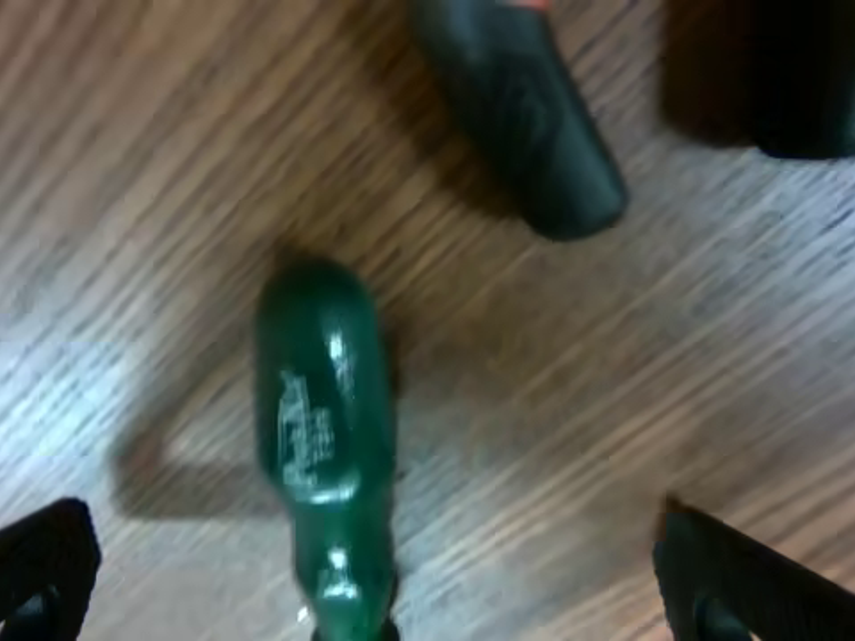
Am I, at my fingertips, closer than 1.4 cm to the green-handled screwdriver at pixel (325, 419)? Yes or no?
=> No
